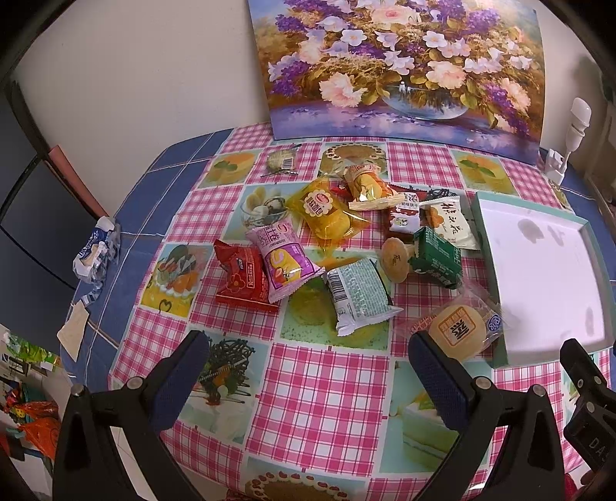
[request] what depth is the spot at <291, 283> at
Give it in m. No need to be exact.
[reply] Approximately 0.25 m
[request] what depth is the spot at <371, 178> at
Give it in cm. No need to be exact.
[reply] Approximately 27 cm
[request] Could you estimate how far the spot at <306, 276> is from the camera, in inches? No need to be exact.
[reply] Approximately 10 in
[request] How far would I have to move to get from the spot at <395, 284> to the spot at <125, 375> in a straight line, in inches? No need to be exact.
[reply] Approximately 15 in
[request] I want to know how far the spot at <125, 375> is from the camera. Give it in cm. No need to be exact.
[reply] Approximately 24 cm
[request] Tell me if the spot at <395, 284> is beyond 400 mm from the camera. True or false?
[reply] False
